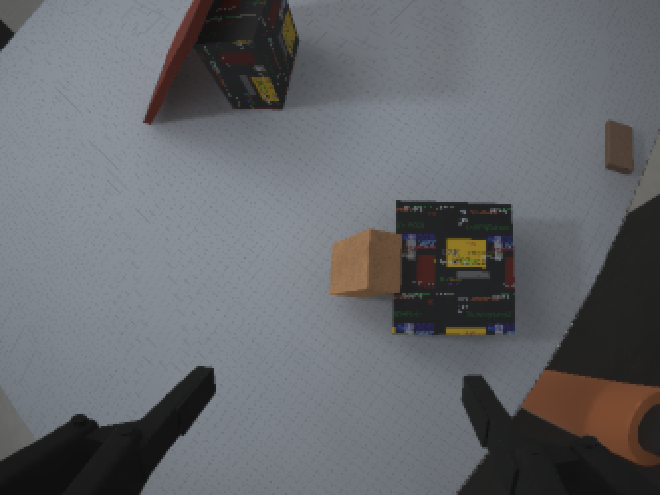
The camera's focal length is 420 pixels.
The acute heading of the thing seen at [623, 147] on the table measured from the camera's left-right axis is 75°.
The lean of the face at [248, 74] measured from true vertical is 0°.
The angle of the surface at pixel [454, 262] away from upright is 90°.
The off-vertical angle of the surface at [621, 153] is 89°.
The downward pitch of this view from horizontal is 75°.
